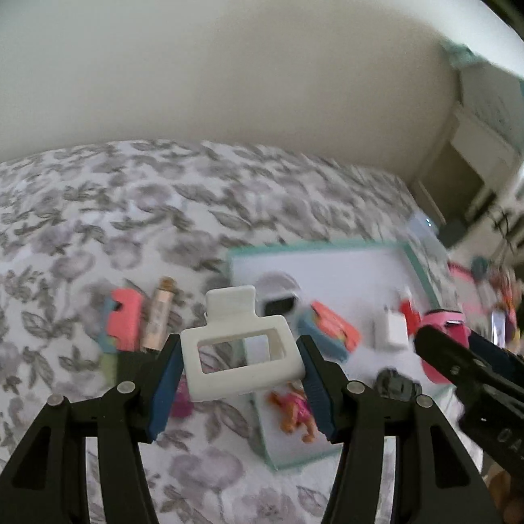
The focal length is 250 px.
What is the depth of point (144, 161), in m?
0.399
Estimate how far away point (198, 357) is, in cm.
10.3
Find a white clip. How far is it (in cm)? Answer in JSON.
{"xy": [233, 319], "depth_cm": 11.7}
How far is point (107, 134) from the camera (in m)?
0.438
